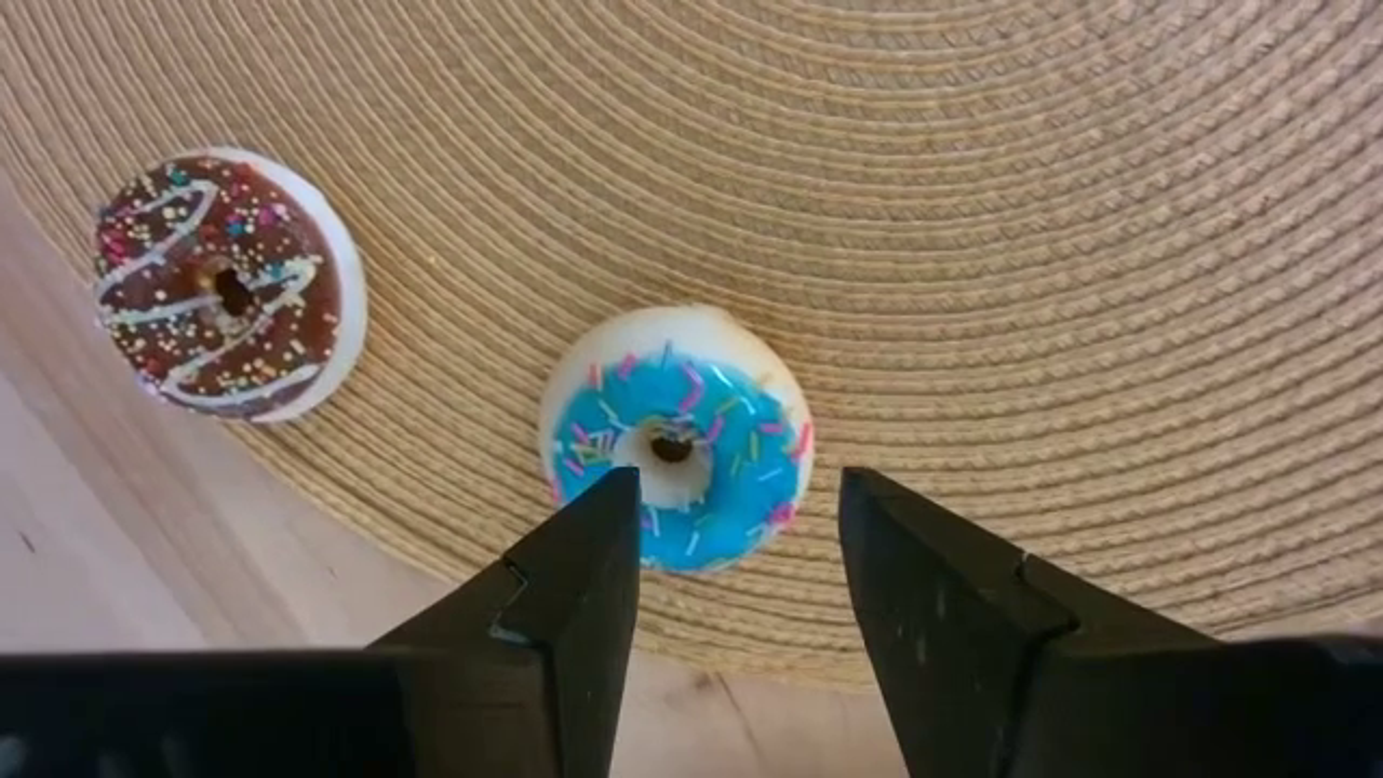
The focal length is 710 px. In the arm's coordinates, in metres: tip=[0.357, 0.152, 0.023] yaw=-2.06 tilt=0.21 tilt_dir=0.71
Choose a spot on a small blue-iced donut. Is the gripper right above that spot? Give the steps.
Small blue-iced donut: at (675, 400)
Spot straight below the gripper: (762, 480)
Gap right in the picture ≈ -0.015 m
Gap up in the picture ≈ 0.013 m
Picture right, in the arm's axes = (cos(yaw), sin(yaw)) = (cos(-2.06), sin(-2.06)) = (-0.470, -0.883)
Picture up, in the arm's axes = (-sin(yaw), cos(yaw)) = (0.883, -0.470)
Move = gap right * picture right + gap up * picture up = -0.015 * (-0.470, -0.883) + 0.013 * (0.883, -0.470) = (0.019, 0.007) m
New position = tip + move = (0.357, 0.152) + (0.019, 0.007) = (0.376, 0.159) m
Length of the move = sqrt(0.019^2 + 0.007^2) = 0.02025 m
Lined up (within 0.02 m)? 0.02025 >= 0.02, so no
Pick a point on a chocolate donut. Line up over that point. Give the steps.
Chocolate donut: at (227, 260)
Spot straight below the gripper: (762, 480)
Gap right in the picture ≈ -0.096 m
Gap up in the picture ≈ 0.035 m
Picture right, in the arm's axes = (cos(yaw), sin(yaw)) = (cos(-2.06), sin(-2.06)) = (-0.470, -0.883)
Picture up, in the arm's axes = (-sin(yaw), cos(yaw)) = (0.883, -0.470)
Move = gap right * picture right + gap up * picture up = -0.096 * (-0.470, -0.883) + 0.035 * (0.883, -0.470) = (0.076, 0.068) m
New position = tip + move = (0.357, 0.152) + (0.076, 0.068) = (0.433, 0.220) m
Length of the move = sqrt(0.076^2 + 0.068^2) = 0.102 m
Lined up before the move (within 0.02 m)? 0.102 >= 0.02, so no
